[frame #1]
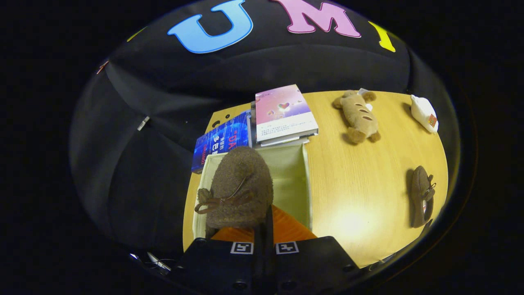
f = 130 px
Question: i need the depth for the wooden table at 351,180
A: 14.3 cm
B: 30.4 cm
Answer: B: 30.4 cm

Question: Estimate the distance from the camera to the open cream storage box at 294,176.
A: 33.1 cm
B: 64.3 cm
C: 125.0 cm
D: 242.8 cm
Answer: A: 33.1 cm

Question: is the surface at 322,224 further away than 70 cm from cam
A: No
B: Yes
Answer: A: No

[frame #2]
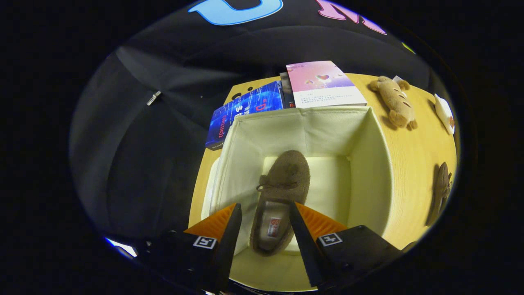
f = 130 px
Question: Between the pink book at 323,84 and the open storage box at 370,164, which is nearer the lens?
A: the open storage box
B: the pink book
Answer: A: the open storage box

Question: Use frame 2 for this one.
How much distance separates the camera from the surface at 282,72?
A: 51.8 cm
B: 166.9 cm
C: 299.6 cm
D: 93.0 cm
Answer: A: 51.8 cm

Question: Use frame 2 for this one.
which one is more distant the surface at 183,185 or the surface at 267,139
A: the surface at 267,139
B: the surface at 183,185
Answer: B: the surface at 183,185

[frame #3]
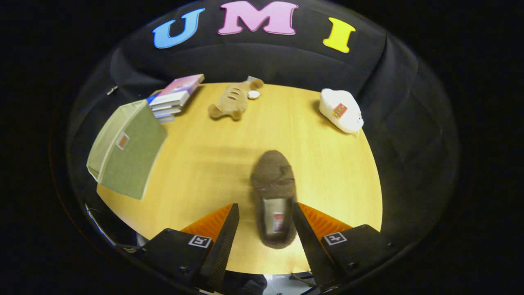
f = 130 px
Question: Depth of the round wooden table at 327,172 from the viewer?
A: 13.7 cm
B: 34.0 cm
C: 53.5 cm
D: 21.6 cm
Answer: B: 34.0 cm

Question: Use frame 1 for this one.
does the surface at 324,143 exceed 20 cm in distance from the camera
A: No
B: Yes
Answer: B: Yes

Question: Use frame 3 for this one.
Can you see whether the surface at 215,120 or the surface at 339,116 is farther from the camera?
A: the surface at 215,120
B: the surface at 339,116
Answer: A: the surface at 215,120

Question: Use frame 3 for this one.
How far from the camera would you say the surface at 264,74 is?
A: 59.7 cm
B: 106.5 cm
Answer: A: 59.7 cm

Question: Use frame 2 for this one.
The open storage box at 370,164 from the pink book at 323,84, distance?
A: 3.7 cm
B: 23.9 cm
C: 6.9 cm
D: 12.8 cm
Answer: B: 23.9 cm

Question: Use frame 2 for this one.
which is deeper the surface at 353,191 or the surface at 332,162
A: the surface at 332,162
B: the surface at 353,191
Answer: A: the surface at 332,162

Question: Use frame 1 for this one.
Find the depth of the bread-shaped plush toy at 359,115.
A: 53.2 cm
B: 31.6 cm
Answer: B: 31.6 cm

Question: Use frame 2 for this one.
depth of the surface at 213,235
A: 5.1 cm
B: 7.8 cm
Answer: B: 7.8 cm

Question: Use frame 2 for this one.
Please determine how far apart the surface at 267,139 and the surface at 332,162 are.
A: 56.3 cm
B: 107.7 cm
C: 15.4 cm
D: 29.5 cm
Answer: C: 15.4 cm

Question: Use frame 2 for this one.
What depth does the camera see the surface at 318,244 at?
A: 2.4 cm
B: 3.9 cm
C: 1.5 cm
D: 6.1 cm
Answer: D: 6.1 cm

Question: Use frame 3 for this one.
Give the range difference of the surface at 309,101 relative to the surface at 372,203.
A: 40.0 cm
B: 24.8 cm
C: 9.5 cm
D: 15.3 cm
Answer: B: 24.8 cm

